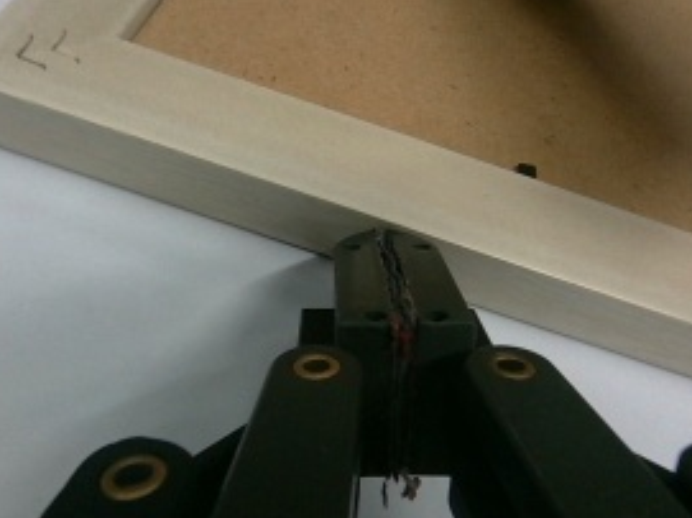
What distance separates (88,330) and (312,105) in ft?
0.20

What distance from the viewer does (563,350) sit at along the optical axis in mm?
127

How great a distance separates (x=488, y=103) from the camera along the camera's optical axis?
156mm

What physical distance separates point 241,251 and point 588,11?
0.15 m

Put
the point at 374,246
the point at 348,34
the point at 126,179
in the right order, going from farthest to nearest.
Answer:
1. the point at 348,34
2. the point at 126,179
3. the point at 374,246

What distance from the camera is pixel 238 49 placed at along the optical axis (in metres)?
0.14

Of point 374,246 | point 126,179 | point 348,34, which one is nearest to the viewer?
point 374,246

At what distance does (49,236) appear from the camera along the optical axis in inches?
4.35

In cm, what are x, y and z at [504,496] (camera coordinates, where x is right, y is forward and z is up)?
(1.7, 6.1, -2.6)

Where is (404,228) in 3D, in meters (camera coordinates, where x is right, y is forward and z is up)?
(0.010, 0.100, 0.005)

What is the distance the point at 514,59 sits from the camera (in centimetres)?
17.0

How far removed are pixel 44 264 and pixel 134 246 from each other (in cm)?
1.7

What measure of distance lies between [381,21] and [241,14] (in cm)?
4.2

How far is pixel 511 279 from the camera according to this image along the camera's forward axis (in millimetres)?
107

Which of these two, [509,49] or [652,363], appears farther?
[509,49]

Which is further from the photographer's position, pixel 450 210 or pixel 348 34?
pixel 348 34

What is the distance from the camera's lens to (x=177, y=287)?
11.2cm

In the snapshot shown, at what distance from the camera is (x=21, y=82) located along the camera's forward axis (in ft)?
0.36

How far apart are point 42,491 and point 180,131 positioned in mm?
70

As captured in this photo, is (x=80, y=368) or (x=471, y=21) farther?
(x=471, y=21)

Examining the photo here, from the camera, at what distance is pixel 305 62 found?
0.15 metres

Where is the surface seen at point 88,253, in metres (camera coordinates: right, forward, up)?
(-0.052, 0.111, 0.001)

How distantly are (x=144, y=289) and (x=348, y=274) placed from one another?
48mm
